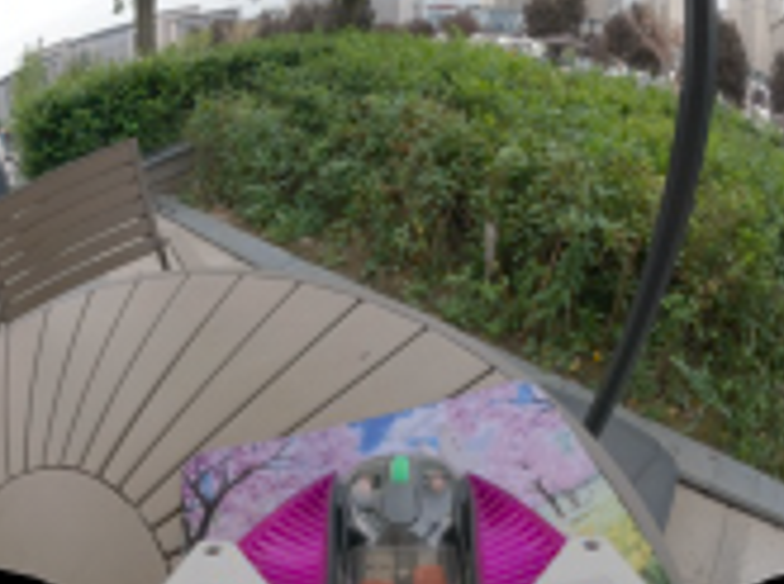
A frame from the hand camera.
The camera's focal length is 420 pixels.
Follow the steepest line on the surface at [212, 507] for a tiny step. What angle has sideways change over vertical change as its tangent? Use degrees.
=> 88°
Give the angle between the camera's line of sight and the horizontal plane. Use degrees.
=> 34°
